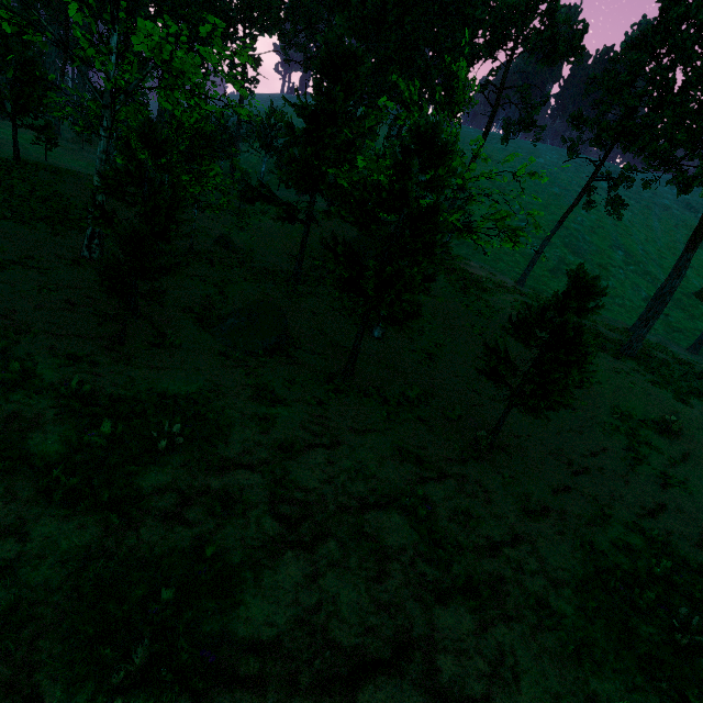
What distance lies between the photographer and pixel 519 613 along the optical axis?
6.36 meters

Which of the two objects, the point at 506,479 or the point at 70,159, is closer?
the point at 506,479

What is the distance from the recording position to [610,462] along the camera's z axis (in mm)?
13148

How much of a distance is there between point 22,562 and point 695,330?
54.1 m

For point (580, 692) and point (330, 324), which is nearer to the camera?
point (580, 692)

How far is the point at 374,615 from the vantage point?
18.1ft

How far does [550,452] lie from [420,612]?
384 inches

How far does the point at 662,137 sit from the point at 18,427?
3902cm

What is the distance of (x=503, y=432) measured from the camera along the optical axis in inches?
527

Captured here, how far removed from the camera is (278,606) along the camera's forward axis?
5.22 meters

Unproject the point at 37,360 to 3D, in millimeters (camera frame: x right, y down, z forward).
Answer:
(-7639, 227, 8562)

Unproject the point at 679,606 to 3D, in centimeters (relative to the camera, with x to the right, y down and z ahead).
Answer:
(700, 545, 750)

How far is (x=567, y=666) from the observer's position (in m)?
5.75

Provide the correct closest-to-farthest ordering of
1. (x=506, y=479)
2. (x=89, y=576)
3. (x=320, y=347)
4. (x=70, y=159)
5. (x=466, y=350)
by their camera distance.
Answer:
(x=89, y=576) → (x=506, y=479) → (x=320, y=347) → (x=466, y=350) → (x=70, y=159)

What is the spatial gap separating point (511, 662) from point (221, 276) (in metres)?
19.0

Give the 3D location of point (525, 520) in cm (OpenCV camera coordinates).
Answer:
(440, 426, 889)

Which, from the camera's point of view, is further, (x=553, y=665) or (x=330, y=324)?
(x=330, y=324)

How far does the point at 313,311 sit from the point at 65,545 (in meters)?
14.6

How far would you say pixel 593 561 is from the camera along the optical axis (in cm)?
824

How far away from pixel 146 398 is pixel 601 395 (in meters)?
18.5

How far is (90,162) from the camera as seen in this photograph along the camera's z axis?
1575 inches

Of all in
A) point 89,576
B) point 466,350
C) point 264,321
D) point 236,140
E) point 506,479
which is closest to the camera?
point 89,576

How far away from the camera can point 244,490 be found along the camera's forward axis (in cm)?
700
